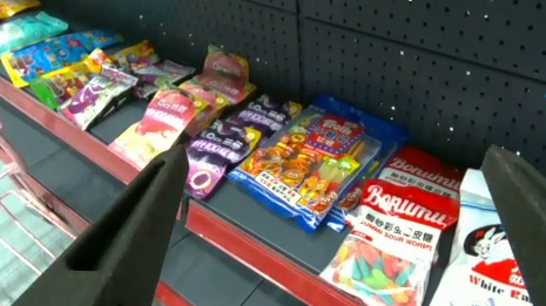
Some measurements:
how far away is pixel [368, 167] from the camera in this shot
I need it in cm. Reply in plain English.

Roughly 56.7cm.

how far away is the candy bags at [311, 162] from the camera in this shot
I need it in cm. Reply in plain English.

Roughly 57.2cm.

how far away is pixel [376, 206] from the camera in this shot
I need it in cm. Reply in plain English.

Roughly 49.1cm.

how far away is pixel [199, 39] from the camera in this shot
I need it in cm. Reply in plain English.

Roughly 84.2cm.

